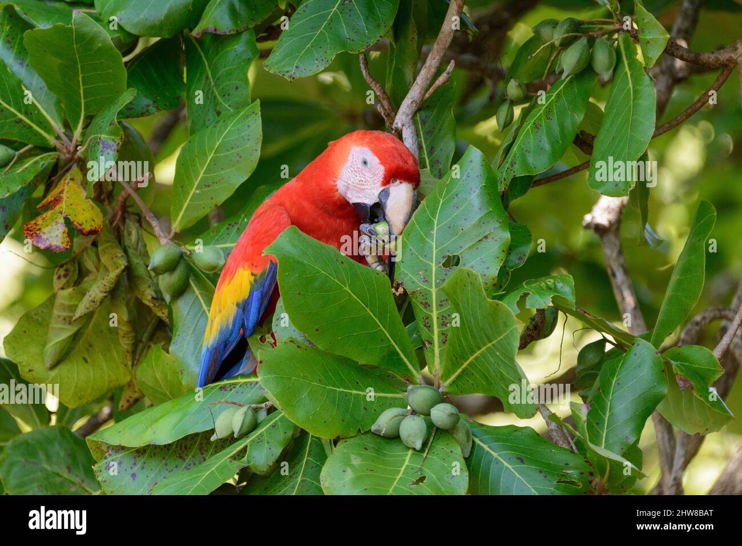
Operator: What's the overall length of the unripe almond cluster near (564,60)? (in meters)
Robot: 0.15 m
Operator: I'd like the real length of the green almond fruit near (173,281), please. (in meters)
Robot: 0.05 m
Operator: Need the closer of the red parrot near (319,215) and the green leaf near (446,236) to the camera.
Robot: The green leaf
Operator: What's the minimum gripper opening that fits around the red parrot near (319,215)? (in meters)
Robot: 0.18 m
Operator: What's the depth of the green almond fruit near (173,281) in this frame? (in meters)
Robot: 1.35 m
